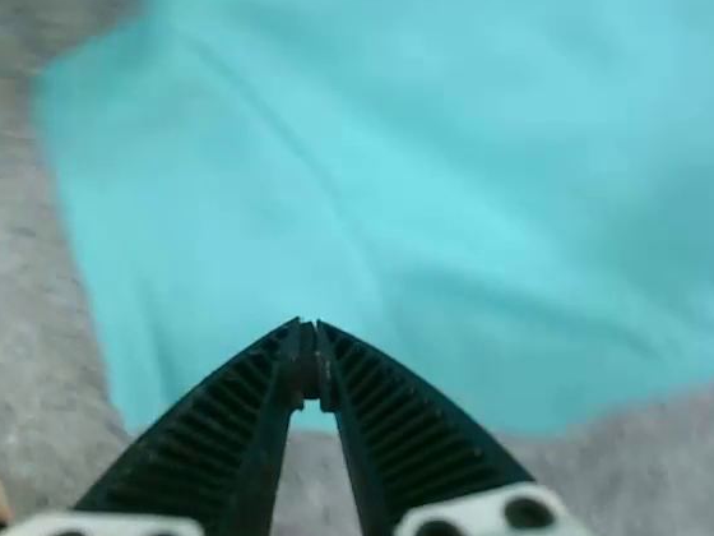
* **the surface at x=705, y=142 depth from viewpoint:** 17 cm.
* **the surface at x=394, y=292 ↔ the surface at x=355, y=26 distance:** 8 cm.
* **the surface at x=355, y=26 z distance from camera:** 15 cm.
* **the surface at x=394, y=292/the surface at x=400, y=389 closer to camera:** The surface at x=400, y=389.
* **lens-to-surface at x=272, y=130 distance:** 16 cm.
* **depth reading for the surface at x=366, y=266:** 18 cm.
* **viewer distance to the surface at x=89, y=231:** 18 cm.
